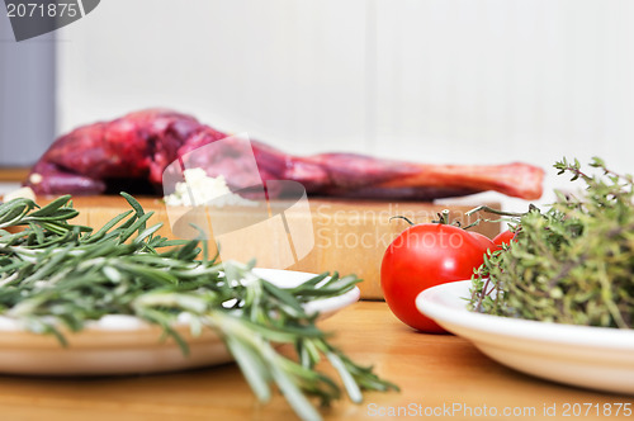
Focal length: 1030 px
Measure longest side of the raw meat joint at x=321, y=174.
A) 53 cm B) 37 cm C) 77 cm D) 26 cm
Answer: B
Which of the raw meat joint at x=321, y=174 and the wooden cutting board at x=293, y=242 is at the front, depth-wise?
A) the raw meat joint B) the wooden cutting board
Answer: B
What is the true 3D distance from the wooden cutting board at x=293, y=242 to the raw meat joint at x=321, y=174?
A) 13 cm B) 9 cm
Answer: A
